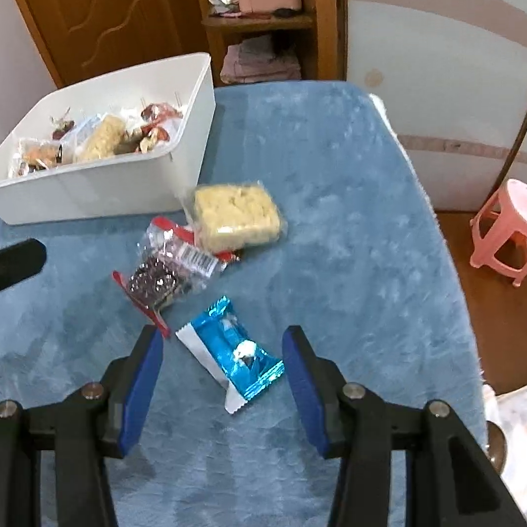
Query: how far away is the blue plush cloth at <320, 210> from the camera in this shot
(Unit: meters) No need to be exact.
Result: 0.28 m
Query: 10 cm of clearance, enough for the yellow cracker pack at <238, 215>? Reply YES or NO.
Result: YES
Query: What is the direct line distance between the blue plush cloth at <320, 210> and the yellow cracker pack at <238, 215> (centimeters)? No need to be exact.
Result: 9 cm
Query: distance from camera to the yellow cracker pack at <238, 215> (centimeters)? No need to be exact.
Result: 25 cm
